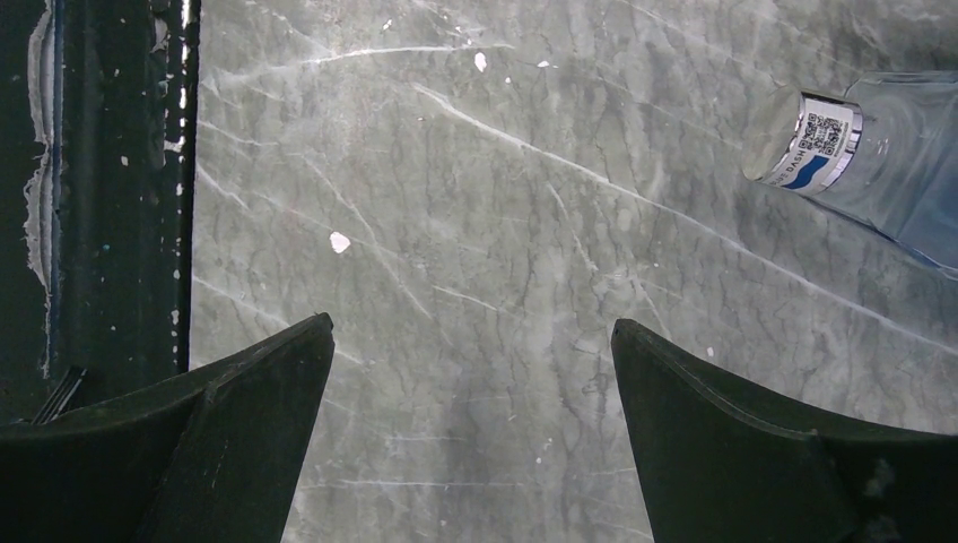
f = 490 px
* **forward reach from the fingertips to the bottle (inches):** 2
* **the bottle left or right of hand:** right
